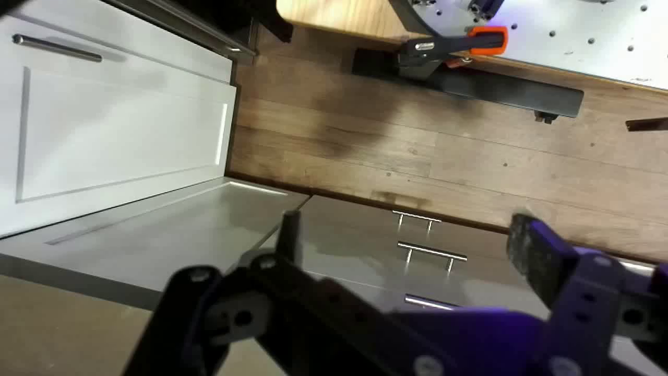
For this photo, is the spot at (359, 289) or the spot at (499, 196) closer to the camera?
The spot at (359, 289)
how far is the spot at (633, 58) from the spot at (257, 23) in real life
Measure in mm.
1036mm
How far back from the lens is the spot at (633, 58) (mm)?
400mm
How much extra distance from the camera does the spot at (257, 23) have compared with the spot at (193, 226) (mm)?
495mm
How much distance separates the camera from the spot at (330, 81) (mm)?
1202mm
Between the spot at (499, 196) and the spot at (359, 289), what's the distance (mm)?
809mm
